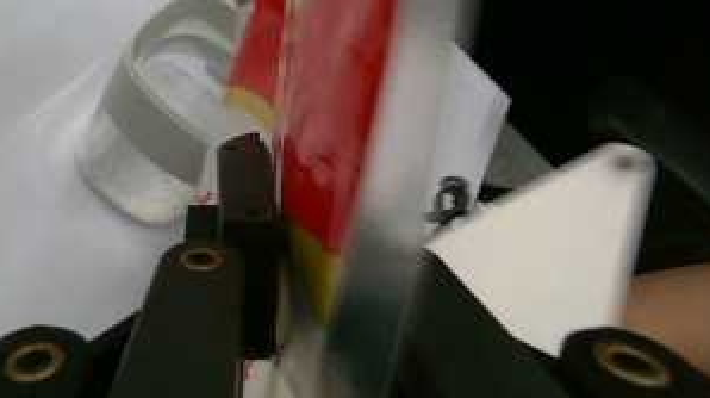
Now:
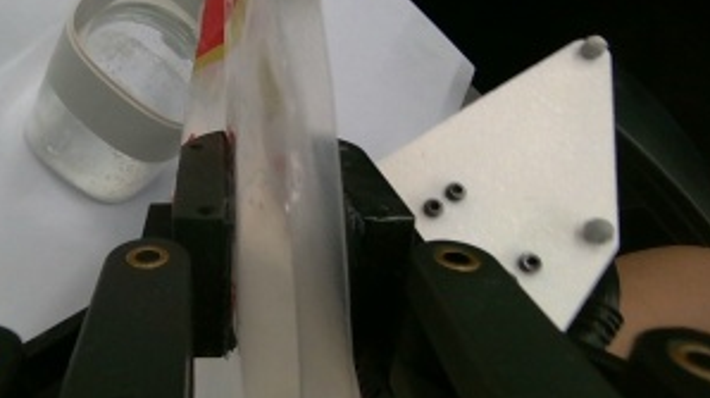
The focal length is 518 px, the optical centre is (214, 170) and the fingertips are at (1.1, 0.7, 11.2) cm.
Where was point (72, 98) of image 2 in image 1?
[125, 121]
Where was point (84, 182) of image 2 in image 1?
[131, 205]
